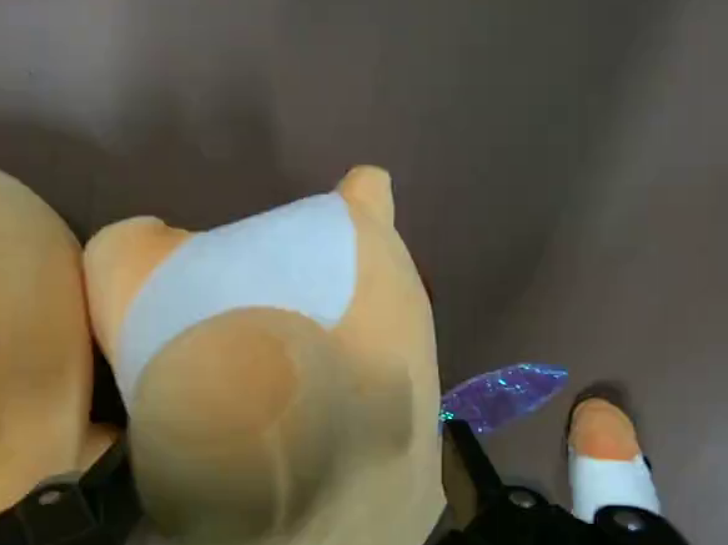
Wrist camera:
The yellow doll at x=4, y=327 has a depth from the camera of 13.7 cm.
The tan doll at x=391, y=402 has a depth from the camera of 13.0 cm.
The vertical component of the yellow doll at x=4, y=327's offset from the gripper axis, in the wrist image, is 3.7 cm up.
Laterally, the tan doll at x=391, y=402 lies away from the gripper tips by 2.5 cm right.
